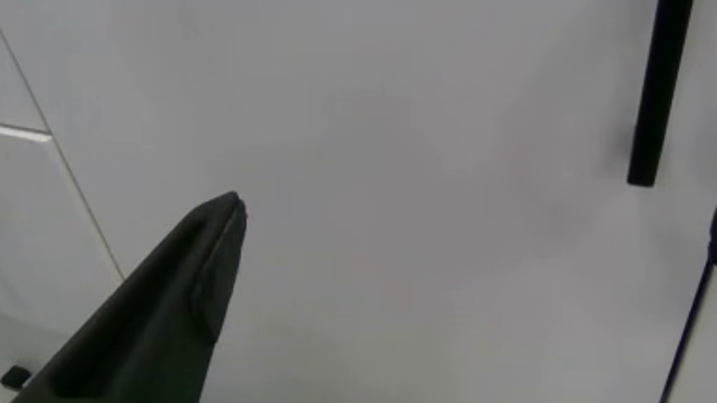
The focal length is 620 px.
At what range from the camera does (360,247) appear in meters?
0.35

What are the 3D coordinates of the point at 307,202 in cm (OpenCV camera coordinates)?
(-2.7, 0.1, 34.4)

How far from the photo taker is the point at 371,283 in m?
0.36

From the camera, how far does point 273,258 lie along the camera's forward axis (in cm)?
38.7

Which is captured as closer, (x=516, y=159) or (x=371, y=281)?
(x=516, y=159)

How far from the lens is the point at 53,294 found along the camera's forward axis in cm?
57.7

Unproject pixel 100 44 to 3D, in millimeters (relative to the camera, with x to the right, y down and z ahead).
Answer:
(-132, -81, 340)

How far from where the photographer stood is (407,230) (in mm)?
324

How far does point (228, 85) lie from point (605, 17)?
185 millimetres

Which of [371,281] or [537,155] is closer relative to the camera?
[537,155]

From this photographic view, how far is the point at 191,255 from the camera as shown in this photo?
0.10 m

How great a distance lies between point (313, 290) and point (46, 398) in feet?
1.04

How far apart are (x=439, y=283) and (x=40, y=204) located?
0.31m

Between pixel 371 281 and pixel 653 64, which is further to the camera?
pixel 371 281

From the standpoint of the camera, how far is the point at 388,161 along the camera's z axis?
11.90 inches

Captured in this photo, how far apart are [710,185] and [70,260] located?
469 mm

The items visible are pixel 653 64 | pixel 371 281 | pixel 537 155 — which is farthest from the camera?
pixel 371 281

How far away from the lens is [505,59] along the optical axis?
24.5cm

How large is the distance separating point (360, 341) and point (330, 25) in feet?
0.71

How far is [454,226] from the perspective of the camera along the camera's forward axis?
12.18 inches

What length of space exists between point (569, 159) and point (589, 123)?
0.066ft

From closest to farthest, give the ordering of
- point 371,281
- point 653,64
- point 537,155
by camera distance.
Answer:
point 653,64 < point 537,155 < point 371,281

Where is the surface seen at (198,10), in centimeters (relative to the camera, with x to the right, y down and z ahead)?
(-7.3, -8.8, 29.8)
